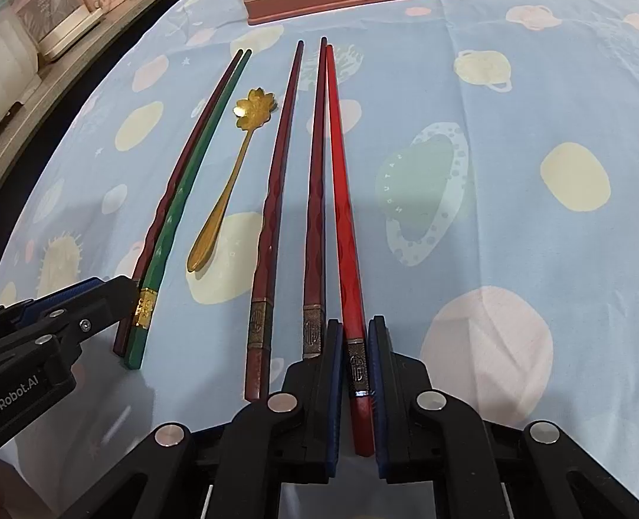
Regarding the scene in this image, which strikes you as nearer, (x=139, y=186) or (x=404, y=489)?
(x=404, y=489)

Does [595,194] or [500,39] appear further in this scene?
[500,39]

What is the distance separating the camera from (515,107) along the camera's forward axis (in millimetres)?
150

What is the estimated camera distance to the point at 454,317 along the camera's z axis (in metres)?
0.118

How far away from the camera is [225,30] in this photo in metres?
0.293

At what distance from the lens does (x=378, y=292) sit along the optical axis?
132 millimetres

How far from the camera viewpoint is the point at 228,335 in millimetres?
143

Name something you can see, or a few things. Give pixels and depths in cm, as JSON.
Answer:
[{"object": "red chopstick", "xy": [341, 193], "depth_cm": 15.5}]

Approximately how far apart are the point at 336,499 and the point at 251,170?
15.4 centimetres

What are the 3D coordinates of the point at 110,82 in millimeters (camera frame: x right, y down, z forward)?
(-250, -199, 339)

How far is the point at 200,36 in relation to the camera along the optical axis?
1.004ft

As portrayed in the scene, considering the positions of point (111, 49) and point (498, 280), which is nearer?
point (498, 280)

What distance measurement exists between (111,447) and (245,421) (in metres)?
0.117

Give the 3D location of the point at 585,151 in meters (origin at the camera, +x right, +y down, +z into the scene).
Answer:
(0.118, -0.048, 0.127)

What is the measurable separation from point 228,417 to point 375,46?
0.224 m

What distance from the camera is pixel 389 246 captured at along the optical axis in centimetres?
13.9

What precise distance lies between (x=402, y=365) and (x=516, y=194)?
87 millimetres

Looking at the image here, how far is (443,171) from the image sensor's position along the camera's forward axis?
14.7 centimetres
